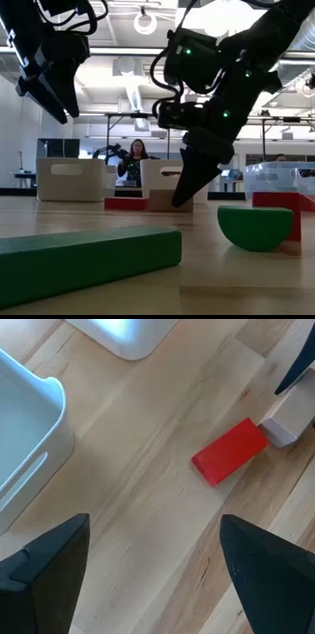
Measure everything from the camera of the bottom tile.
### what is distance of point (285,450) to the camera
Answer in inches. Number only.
10.6

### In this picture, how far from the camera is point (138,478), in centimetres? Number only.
25.2

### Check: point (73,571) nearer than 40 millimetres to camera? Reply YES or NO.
NO

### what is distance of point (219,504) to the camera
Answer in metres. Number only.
0.255

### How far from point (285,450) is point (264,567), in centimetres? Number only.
21.4

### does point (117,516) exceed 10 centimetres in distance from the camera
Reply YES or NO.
YES

